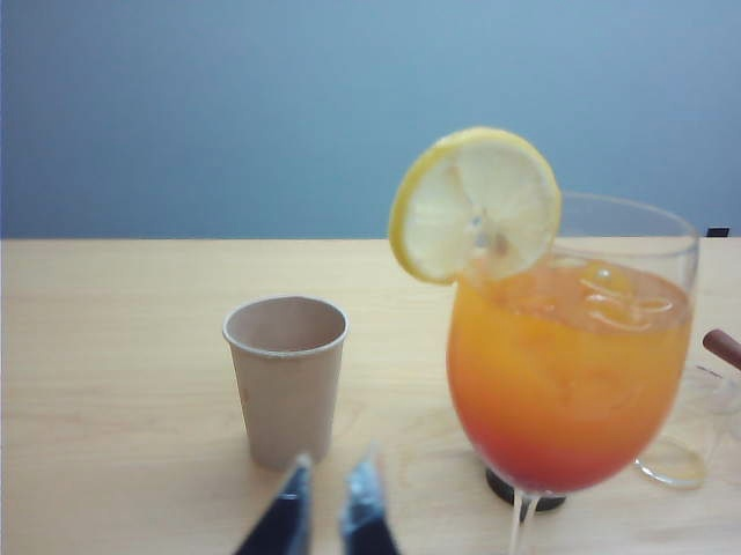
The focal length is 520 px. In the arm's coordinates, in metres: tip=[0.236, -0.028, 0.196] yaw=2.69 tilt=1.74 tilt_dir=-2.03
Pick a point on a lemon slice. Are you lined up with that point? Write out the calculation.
Lemon slice: pixel (479, 195)
Spot straight below the gripper: below the picture
Gap right in the picture ≈ 0.041 m
Gap up in the picture ≈ 0.093 m
Picture right, in the arm's axes = (cos(yaw), sin(yaw)) = (cos(2.69), sin(2.69)) = (-0.900, 0.436)
Picture up, in the arm's axes = (-sin(yaw), cos(yaw)) = (-0.436, -0.900)
Move = gap right · picture right + gap up · picture up = 0.041 · (-0.900, 0.436) + 0.093 · (-0.436, -0.900) = (-0.077, -0.066) m
Target = tip + move = (0.236, -0.028) + (-0.077, -0.066) = (0.159, -0.094) m
Distance to move = √((-0.077)² + (-0.066)²) = 0.101 m
Lined up (within 0.02 m)? 0.101 ≥ 0.02, so no
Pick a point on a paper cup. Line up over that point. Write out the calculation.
Paper cup: pixel (286, 340)
Spot straight below the gripper: below the picture
Gap right in the picture ≈ -0.056 m
Gap up in the picture ≈ 0.243 m
Picture right, in the arm's axes = (cos(yaw), sin(yaw)) = (cos(2.69), sin(2.69)) = (-0.900, 0.436)
Picture up, in the arm's axes = (-sin(yaw), cos(yaw)) = (-0.436, -0.900)
Move = gap right · picture right + gap up · picture up = -0.056 · (-0.900, 0.436) + 0.243 · (-0.436, -0.900) = (-0.056, -0.243) m
Target = tip + move = (0.236, -0.028) + (-0.056, -0.243) = (0.180, -0.271) m
Distance to move = √((-0.056)² + (-0.243)²) = 0.249 m
Lined up already (within 0.02 m)? 0.249 ≥ 0.02, so no
